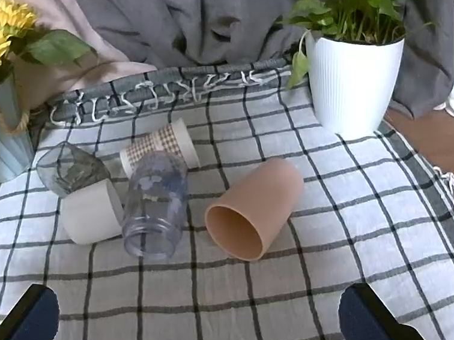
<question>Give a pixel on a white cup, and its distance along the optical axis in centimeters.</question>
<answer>(92,216), 40.1 cm</answer>
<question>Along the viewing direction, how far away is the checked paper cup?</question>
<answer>roughly 46.3 cm</answer>
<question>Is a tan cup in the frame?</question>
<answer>yes</answer>
